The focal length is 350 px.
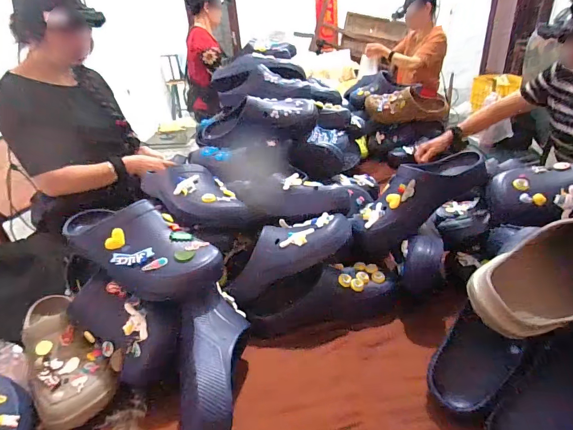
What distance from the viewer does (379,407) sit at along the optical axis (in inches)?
19.14

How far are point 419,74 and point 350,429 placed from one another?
6.521ft

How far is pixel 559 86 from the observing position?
0.964 m

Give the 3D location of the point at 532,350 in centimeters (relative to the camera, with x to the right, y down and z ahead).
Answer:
(32.0, 17.6, 44.3)

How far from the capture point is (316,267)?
0.601 meters

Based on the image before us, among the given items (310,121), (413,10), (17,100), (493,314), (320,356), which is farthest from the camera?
(413,10)

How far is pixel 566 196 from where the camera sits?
1.828 feet

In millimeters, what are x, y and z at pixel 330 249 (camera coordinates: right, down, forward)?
(77, 59, 604)

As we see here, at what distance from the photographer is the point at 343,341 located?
1.928 feet

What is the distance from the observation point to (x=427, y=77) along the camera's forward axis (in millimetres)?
1980

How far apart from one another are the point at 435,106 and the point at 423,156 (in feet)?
0.596

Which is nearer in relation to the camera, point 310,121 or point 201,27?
point 310,121

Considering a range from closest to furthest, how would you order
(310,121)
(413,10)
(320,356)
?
1. (320,356)
2. (310,121)
3. (413,10)

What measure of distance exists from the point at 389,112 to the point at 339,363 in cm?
92.8

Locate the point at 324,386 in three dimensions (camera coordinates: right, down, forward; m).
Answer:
(0.059, 0.256, 0.527)

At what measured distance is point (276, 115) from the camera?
2.730 feet

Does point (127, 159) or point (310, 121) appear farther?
point (127, 159)

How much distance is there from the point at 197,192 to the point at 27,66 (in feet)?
2.690

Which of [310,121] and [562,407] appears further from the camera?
[310,121]

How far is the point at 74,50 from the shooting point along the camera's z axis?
109.7 centimetres

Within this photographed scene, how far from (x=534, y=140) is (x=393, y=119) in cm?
72.8

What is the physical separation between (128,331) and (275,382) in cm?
23.2

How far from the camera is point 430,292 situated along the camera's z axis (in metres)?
0.580
